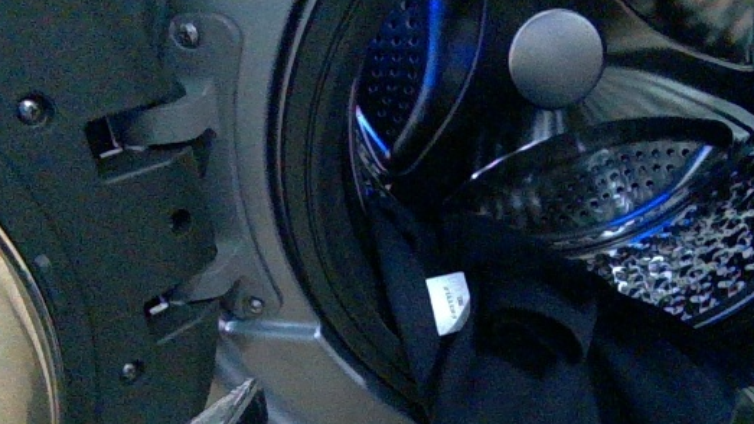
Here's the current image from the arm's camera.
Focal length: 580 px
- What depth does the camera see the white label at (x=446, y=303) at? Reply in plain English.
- Maybe 356 mm.
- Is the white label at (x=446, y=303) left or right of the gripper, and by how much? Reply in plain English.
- My estimate is 7 mm to the left.
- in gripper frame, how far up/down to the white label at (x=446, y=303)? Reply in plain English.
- Move the gripper 115 mm down.
